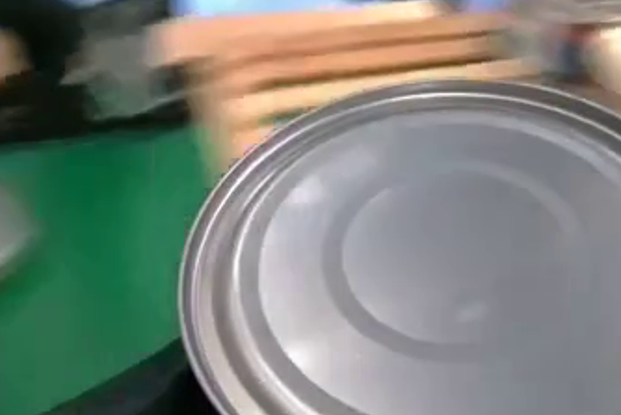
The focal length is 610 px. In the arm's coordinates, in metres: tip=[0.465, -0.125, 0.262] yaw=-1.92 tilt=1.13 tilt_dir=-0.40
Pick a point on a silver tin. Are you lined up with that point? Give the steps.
Silver tin: at (465, 315)
Going straight down, the gripper lands at: (459, 345)
Gap right in the image ≈ -0.004 m
Gap up in the image ≈ -0.011 m (measured in the arm's xy plane; from this camera angle, the point appears above the landing spot)
Image right, in the arm's axes = (cos(yaw), sin(yaw)) = (cos(-1.92), sin(-1.92)) = (-0.342, -0.940)
Image up, in the arm's axes = (-sin(yaw), cos(yaw)) = (0.940, -0.342)
Move = gap right * image right + gap up * image up = -0.004 * (-0.342, -0.940) + (-0.011) * (0.940, -0.342) = (-0.009, 0.008) m
Target = tip + move = (0.465, -0.125) + (-0.009, 0.008) = (0.456, -0.117) m
Distance to move = sqrt((-0.009)^2 + 0.008^2) = 0.012 m
Lined up (within 0.02 m)? 0.012 < 0.02, so yes
